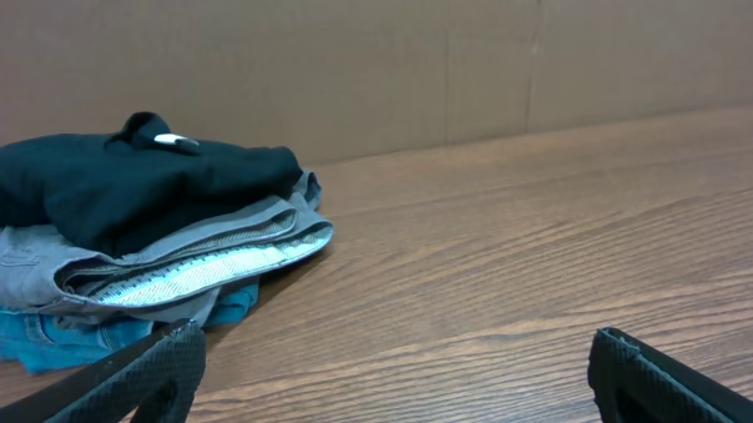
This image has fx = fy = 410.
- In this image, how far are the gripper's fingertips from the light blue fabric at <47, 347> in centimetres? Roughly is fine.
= 33
